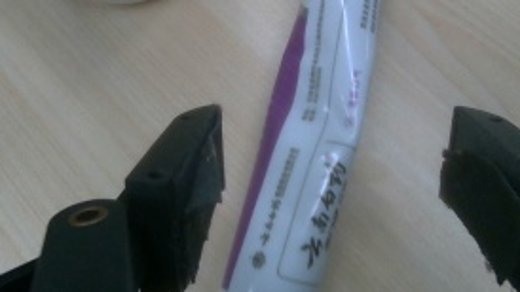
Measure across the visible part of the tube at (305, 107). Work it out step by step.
True size ≈ 3.4 cm
Edges: (272, 99), (361, 122)
Size in the image = √((361 - 272)² + (122 - 99)²) = 92 px
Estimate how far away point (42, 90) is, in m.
0.174
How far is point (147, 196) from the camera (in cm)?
6.7
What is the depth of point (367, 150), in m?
0.162
